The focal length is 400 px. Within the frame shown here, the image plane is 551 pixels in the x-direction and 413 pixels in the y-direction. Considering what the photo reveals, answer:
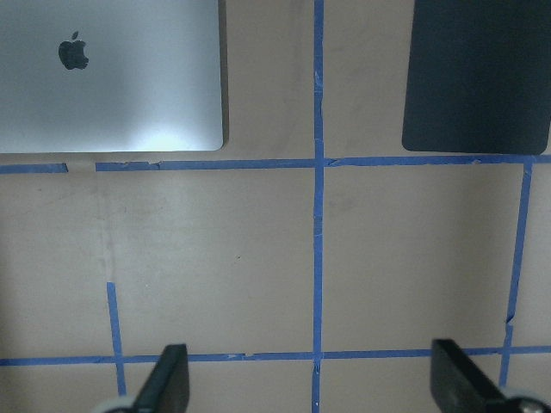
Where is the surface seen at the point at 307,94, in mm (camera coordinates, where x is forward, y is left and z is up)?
(435, -33, 122)

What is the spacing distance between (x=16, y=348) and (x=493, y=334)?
592 millimetres

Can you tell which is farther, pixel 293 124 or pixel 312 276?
pixel 312 276

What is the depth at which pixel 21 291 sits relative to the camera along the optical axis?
1.567ft

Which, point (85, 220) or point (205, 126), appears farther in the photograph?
point (85, 220)

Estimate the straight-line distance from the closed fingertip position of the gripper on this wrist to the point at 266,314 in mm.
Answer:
336

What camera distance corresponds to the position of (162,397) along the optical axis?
115 millimetres

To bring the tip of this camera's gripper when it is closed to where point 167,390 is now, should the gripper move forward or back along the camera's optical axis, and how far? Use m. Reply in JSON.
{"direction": "back", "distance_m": 0.040}

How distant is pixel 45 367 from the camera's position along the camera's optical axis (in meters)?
0.499

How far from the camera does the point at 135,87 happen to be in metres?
0.423

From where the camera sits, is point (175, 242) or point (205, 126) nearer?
point (205, 126)

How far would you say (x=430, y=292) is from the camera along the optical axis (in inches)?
19.04

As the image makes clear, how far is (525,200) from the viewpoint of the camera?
1.513ft

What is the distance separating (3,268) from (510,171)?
599mm

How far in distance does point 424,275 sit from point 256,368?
0.237m

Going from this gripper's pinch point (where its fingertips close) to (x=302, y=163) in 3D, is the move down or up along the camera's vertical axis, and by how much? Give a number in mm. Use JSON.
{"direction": "up", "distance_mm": 107}

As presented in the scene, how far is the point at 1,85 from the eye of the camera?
420 mm

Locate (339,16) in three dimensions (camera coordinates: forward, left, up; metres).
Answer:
(0.419, -0.065, 0.199)

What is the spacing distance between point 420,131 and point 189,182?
0.264 metres

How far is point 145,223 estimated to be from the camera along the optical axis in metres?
0.462

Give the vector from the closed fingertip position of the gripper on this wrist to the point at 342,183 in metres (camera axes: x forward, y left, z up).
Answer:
(0.295, -0.062, 0.084)

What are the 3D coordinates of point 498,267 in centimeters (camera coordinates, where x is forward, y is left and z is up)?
(47.8, -26.4, -7.3)

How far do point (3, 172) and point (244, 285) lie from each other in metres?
0.301

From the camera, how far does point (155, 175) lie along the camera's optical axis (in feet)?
1.479

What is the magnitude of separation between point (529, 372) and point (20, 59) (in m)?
0.700
